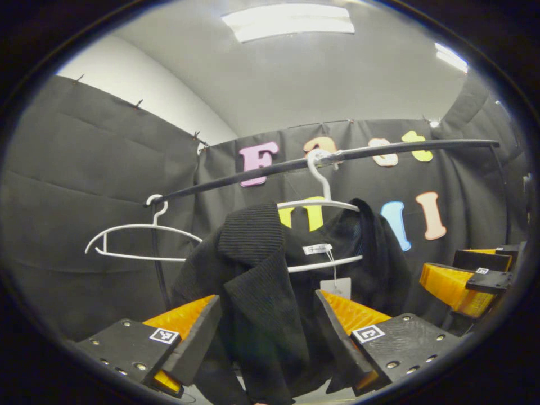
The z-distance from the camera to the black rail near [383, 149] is 24.1 cm.
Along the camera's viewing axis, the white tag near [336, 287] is 23.7 cm out.
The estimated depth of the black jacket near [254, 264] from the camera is 15.8 cm.
